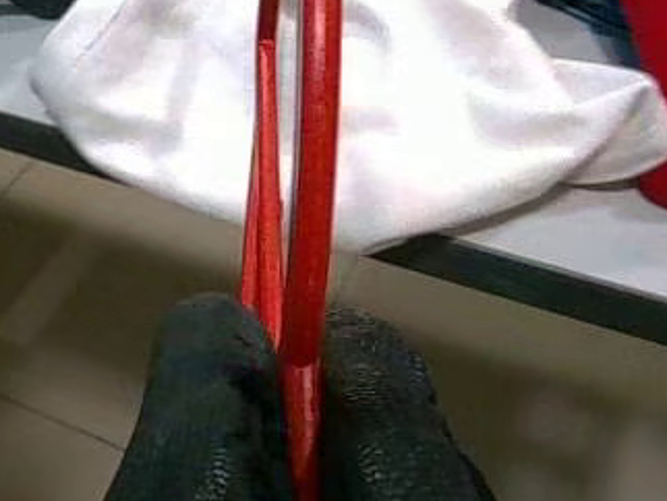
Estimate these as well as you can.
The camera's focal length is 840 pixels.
[request] Can you tell me which is farther away, point 429,448 or point 626,253?
[reply] point 626,253
[request] For this image, determine the depth of point 355,121.
[reply] 0.238 metres
[request] Between point 179,48 and point 139,433, how far is it?
[reply] 0.206 metres
[request] Compare point 139,433 with point 179,48: which one is closer to the camera?
[reply] point 139,433
[request] Estimate, in the real 3D scene, the distance from point 355,121 to point 626,253.
[reply] 0.079 metres
[request] How far away does point 570,32 sit from the point where this was shot?
[reply] 0.288 metres
[request] From the viewpoint of this shot, is point 649,276 under 0.3 metres away? Yes or no?
[reply] yes
